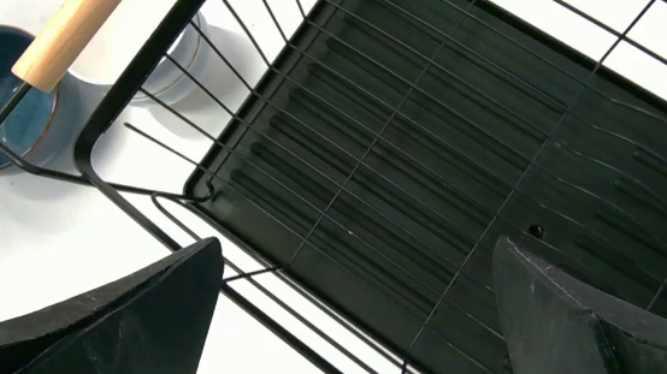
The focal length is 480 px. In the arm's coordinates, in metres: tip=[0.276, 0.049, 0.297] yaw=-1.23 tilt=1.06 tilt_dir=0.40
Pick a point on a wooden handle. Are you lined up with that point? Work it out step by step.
Wooden handle: pixel (45, 61)
Going straight down, the gripper lands at: (396, 267)
Gap right in the picture: about -0.162 m
Gap up in the picture: about 0.096 m
Picture right, in the arm's axes = (cos(yaw), sin(yaw)) = (cos(-1.23), sin(-1.23)) = (0.334, -0.942)
Picture up, in the arm's axes = (-sin(yaw), cos(yaw)) = (0.942, 0.334)
Move = gap right * picture right + gap up * picture up = -0.162 * (0.334, -0.942) + 0.096 * (0.942, 0.334) = (0.036, 0.185) m
New position = tip + move = (0.276, 0.049) + (0.036, 0.185) = (0.312, 0.234) m
Length of the move = sqrt(0.036^2 + 0.185^2) = 0.188 m
Lined up (within 0.02 m)? 0.188 >= 0.02, so no
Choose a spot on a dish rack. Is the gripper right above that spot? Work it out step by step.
Dish rack: pixel (428, 98)
Going straight down, the gripper lands at: (396, 267)
Gap right in the picture: about 0.028 m
Gap up in the picture: about 0.149 m
Picture right, in the arm's axes = (cos(yaw), sin(yaw)) = (cos(-1.23), sin(-1.23)) = (0.334, -0.942)
Picture up, in the arm's axes = (-sin(yaw), cos(yaw)) = (0.942, 0.334)
Move = gap right * picture right + gap up * picture up = 0.028 * (0.334, -0.942) + 0.149 * (0.942, 0.334) = (0.150, 0.023) m
New position = tip + move = (0.276, 0.049) + (0.150, 0.023) = (0.426, 0.072) m
Length of the move = sqrt(0.150^2 + 0.023^2) = 0.152 m
Lined up (within 0.02 m)? 0.152 >= 0.02, so no
